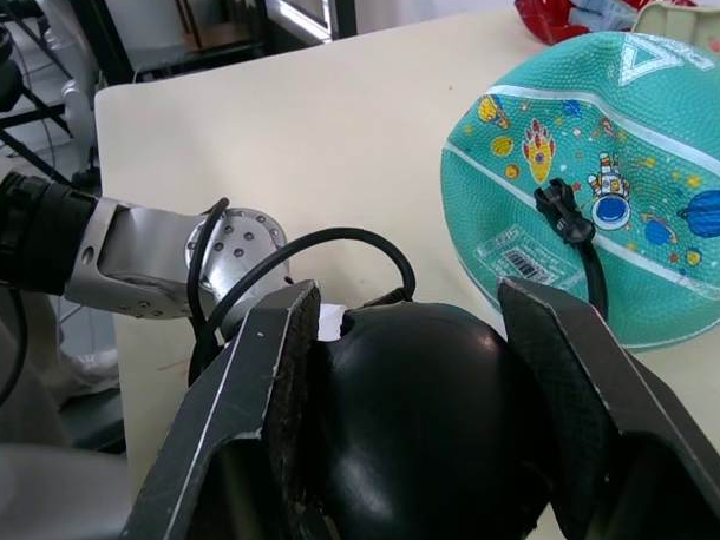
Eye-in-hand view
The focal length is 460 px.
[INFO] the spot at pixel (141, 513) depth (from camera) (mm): 53
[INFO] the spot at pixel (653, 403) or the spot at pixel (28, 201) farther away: spot at pixel (28, 201)
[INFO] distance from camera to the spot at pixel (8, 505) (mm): 322
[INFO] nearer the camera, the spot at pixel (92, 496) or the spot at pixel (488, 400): spot at pixel (488, 400)
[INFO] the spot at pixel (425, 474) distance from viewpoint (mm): 64
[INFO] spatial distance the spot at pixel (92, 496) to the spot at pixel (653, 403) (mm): 429
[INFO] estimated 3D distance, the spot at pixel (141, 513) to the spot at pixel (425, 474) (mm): 36
